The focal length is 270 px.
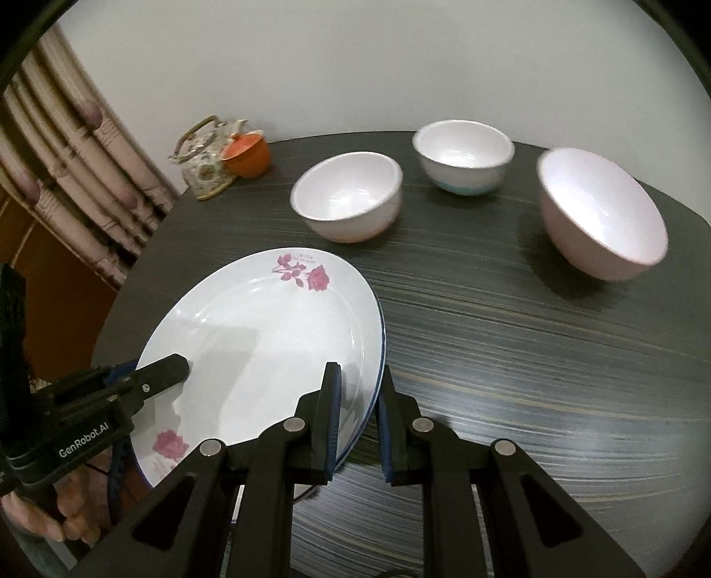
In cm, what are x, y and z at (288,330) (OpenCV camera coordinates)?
(-4.0, 1.8, 16.5)

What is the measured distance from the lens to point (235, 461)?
0.065m

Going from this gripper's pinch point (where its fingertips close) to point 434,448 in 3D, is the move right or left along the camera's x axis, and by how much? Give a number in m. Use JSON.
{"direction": "right", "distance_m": 0.021}

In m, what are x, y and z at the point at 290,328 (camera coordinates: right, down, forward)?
(-0.039, 0.017, 0.165)

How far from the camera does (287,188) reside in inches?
16.29

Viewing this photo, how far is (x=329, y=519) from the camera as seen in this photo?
0.179 meters

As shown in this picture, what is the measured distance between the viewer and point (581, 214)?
221mm

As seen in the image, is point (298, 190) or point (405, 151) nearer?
point (298, 190)

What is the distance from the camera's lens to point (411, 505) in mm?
172

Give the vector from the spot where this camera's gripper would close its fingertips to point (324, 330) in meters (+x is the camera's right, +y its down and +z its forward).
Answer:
(-0.018, -0.020, 0.025)

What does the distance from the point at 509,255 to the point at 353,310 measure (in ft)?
0.675

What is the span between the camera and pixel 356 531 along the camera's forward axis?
0.169m

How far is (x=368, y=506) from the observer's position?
179mm

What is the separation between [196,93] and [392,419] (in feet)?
2.405

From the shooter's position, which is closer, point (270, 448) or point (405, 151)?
point (270, 448)

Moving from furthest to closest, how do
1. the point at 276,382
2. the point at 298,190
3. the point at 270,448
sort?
the point at 298,190 → the point at 276,382 → the point at 270,448

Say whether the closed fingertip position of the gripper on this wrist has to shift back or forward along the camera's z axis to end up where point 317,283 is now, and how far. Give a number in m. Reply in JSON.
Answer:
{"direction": "forward", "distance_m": 0.034}

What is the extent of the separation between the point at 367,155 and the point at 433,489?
32.9cm

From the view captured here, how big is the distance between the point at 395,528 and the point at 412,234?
29.6cm

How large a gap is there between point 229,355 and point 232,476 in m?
0.118

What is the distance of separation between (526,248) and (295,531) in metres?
0.367

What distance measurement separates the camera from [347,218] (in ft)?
0.834

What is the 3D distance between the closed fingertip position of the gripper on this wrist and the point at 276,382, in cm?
5.4

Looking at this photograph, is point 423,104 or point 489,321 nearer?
point 489,321

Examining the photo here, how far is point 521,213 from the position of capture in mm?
277

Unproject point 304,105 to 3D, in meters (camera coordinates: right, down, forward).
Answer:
(-0.095, -0.375, 0.424)

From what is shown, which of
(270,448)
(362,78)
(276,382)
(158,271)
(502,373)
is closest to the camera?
(270,448)
